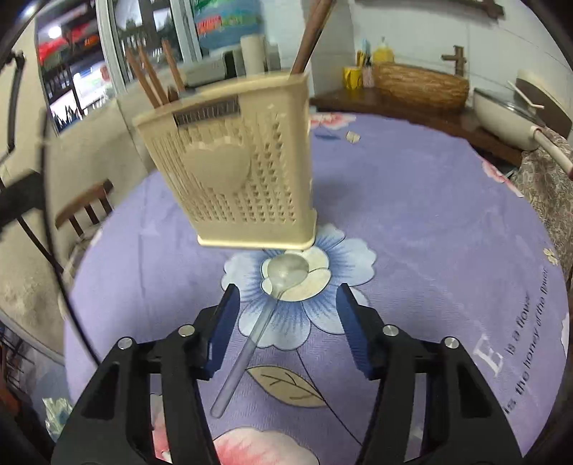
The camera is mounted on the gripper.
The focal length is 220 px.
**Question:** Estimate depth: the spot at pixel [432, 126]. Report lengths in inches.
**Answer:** Approximately 19.3 in

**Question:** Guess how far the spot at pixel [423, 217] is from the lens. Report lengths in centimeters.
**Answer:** Approximately 21.6 cm

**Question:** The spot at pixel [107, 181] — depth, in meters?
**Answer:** Approximately 0.468 m

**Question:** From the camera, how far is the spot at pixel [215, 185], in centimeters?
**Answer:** Approximately 17.4 cm

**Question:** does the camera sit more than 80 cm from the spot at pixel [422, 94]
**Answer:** No

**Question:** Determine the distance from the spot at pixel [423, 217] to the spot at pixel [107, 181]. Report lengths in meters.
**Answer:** Approximately 0.727 m

